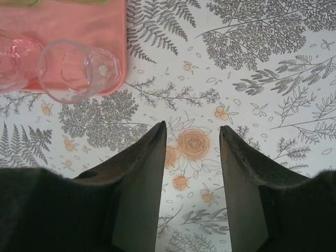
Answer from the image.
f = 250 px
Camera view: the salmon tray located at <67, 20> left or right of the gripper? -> left
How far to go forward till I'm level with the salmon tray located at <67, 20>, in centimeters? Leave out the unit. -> 19.5
